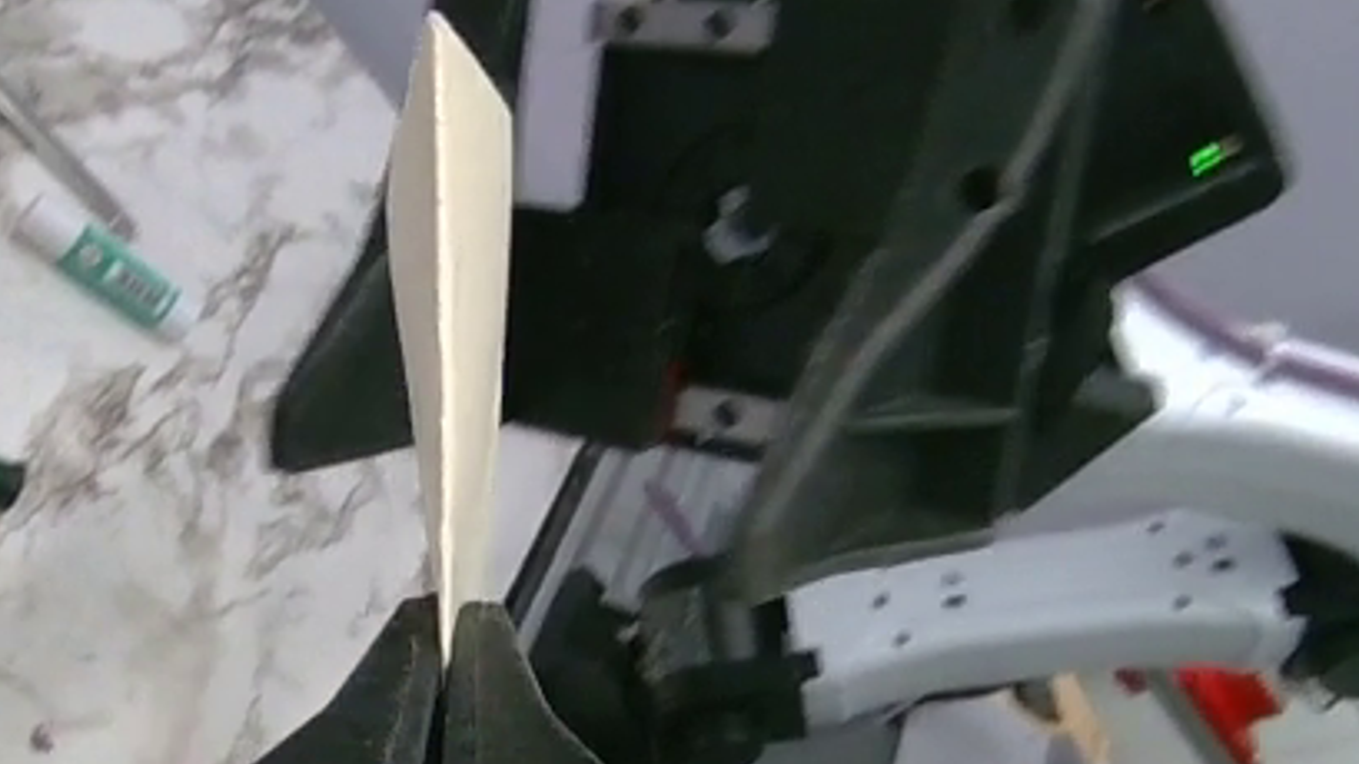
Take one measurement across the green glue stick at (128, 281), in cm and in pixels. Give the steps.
Actual span ≈ 8.7 cm
Edges: (21, 208), (191, 324)
Span in pixels = sqrt((191 - 21)^2 + (324 - 208)^2) = 206 px
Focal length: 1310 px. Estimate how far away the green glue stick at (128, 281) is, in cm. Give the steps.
Distance = focal length * actual span / span in pixels = 1310 * 8.7 / 206 = 55.3 cm
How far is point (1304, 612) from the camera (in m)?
0.489
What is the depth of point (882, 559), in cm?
22.2
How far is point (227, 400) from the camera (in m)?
0.581
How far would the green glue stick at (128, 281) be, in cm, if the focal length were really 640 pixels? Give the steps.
Distance = focal length * actual span / span in pixels = 640 * 8.7 / 206 = 27.0 cm
